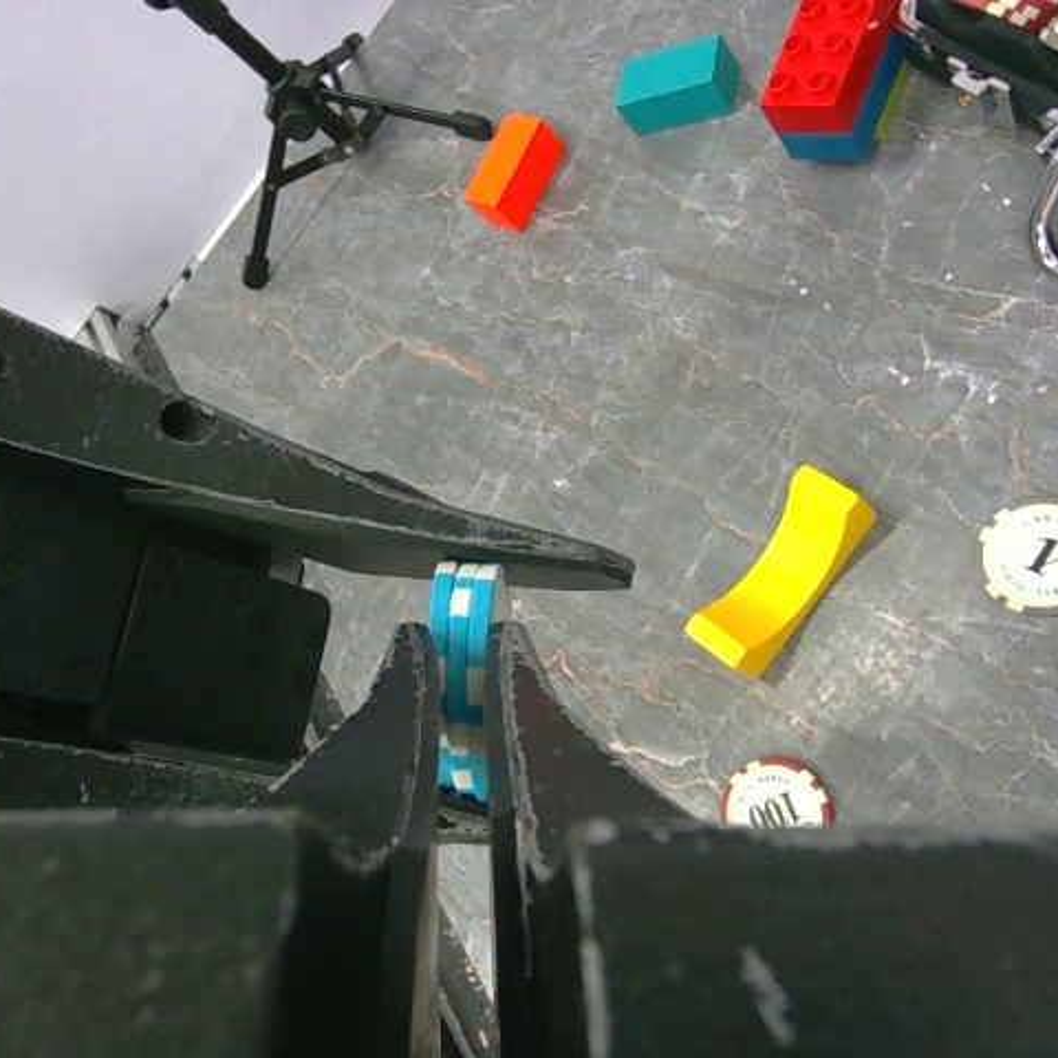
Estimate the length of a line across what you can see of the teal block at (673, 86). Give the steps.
True span: about 5.6 cm
Edges: (617, 101), (738, 70)
Apparent span = sqrt((738 - 617)^2 + (101 - 70)^2) = 125 px
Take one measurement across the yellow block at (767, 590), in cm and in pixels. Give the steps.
True span: about 7.5 cm
Edges: (718, 659), (842, 488)
Apparent span = sqrt((842 - 718)^2 + (659 - 488)^2) = 211 px
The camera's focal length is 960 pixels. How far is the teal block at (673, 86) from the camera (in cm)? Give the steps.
Depth = focal length * true span / apparent span = 960 * 5.6 / 125 = 43.0 cm
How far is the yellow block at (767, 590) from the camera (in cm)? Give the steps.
Depth = focal length * true span / apparent span = 960 * 7.5 / 211 = 34.1 cm
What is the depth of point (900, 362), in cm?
35.9
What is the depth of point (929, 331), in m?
0.355
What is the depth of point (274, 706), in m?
0.167
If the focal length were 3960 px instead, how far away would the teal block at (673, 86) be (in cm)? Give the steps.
Depth = focal length * true span / apparent span = 3960 * 5.6 / 125 = 177.4 cm
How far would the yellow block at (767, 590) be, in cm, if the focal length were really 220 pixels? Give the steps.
Depth = focal length * true span / apparent span = 220 * 7.5 / 211 = 7.8 cm
